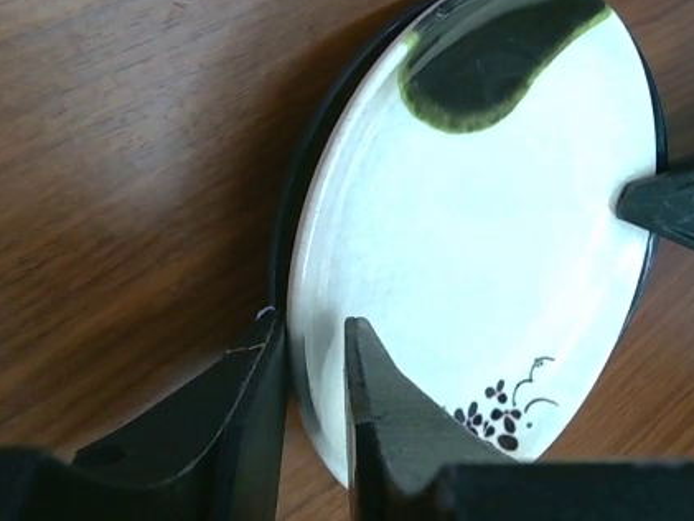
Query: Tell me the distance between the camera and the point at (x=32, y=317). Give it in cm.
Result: 14.4 centimetres
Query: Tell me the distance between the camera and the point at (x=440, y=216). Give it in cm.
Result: 18.2 centimetres
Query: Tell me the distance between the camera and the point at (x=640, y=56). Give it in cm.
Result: 19.2 centimetres
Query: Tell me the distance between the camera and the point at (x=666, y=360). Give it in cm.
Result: 29.8 centimetres
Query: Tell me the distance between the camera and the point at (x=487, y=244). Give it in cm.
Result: 19.6 centimetres
